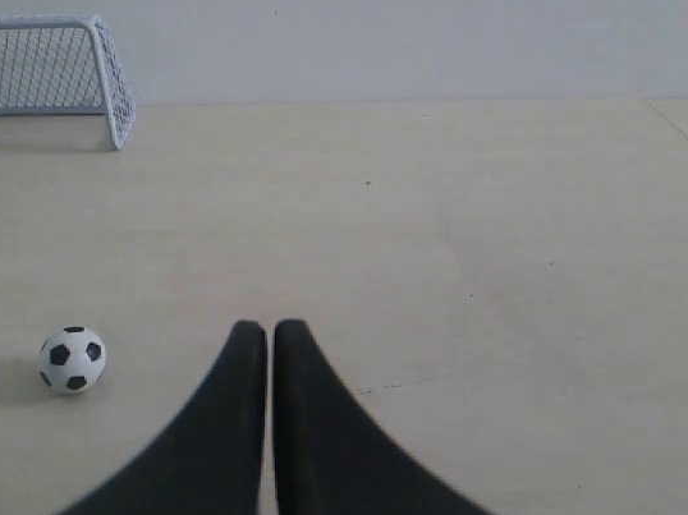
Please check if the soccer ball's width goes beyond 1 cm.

Yes

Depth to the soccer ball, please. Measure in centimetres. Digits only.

33.8

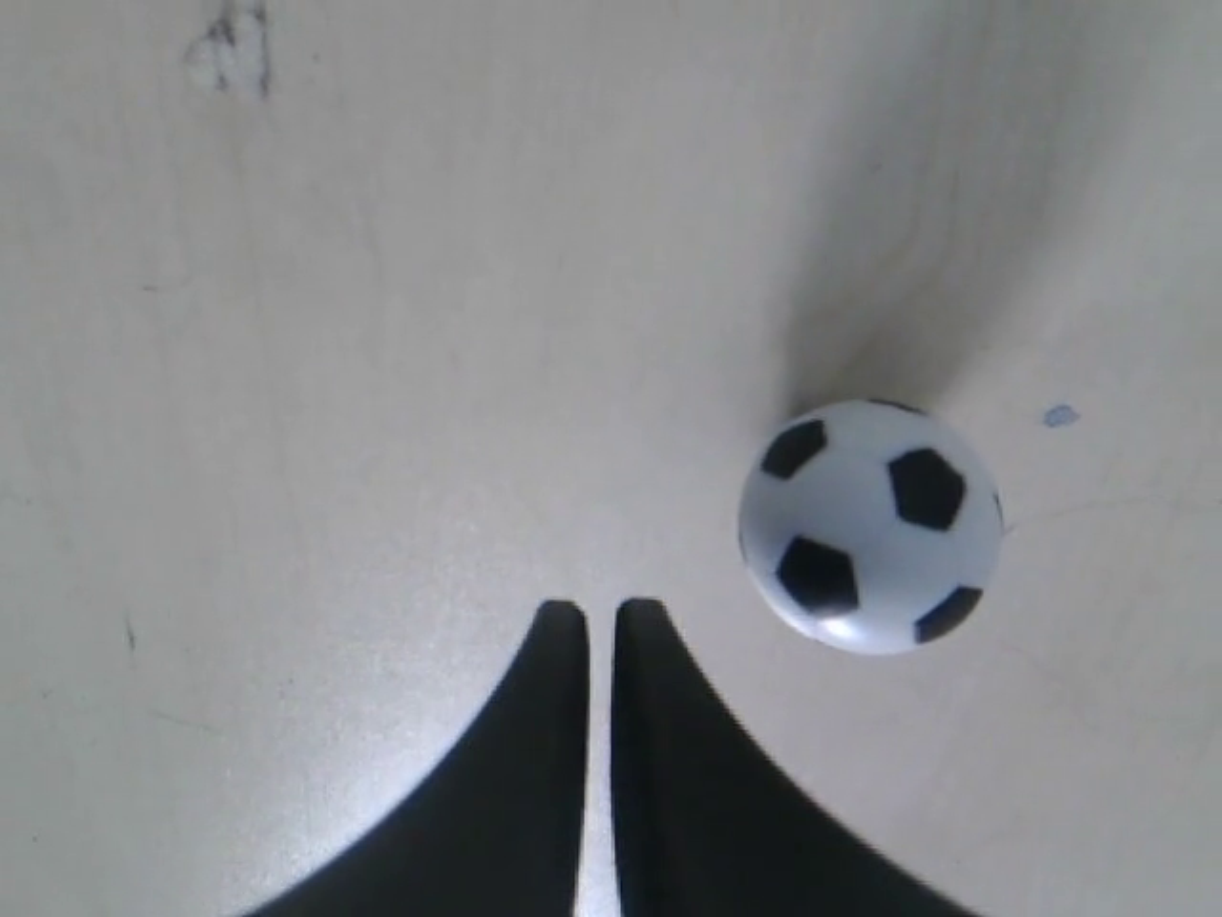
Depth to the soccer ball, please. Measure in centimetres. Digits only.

11.9

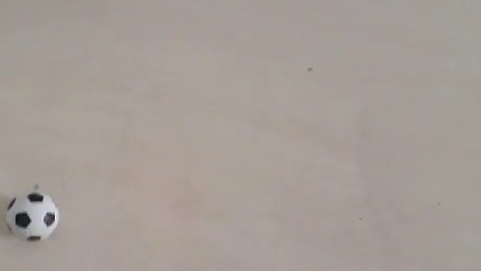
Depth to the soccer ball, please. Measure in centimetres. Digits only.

34.9

